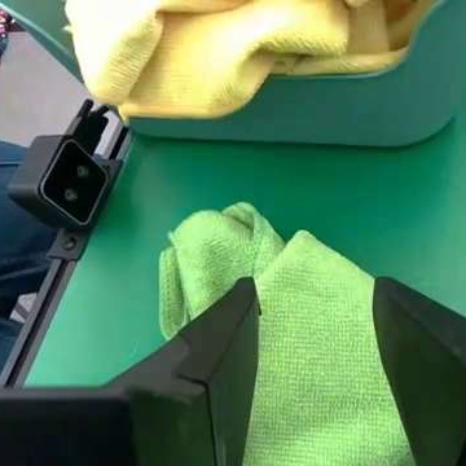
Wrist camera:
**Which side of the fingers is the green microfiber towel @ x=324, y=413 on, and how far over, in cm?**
right: 1.2 centimeters

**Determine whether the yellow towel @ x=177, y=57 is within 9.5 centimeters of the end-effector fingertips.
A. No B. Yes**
A

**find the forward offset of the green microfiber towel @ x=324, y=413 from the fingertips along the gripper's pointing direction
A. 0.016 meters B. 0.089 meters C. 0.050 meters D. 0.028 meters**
C

